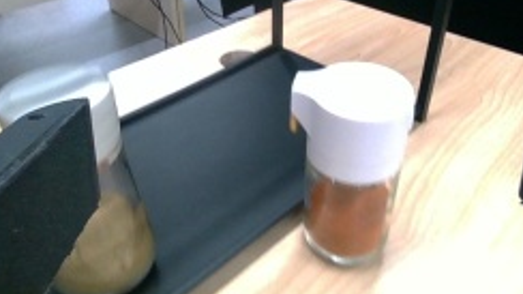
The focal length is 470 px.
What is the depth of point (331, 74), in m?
0.279
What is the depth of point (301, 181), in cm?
38.2
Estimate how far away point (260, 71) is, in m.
0.538
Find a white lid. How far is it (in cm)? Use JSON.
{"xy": [352, 97], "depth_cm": 25.9}
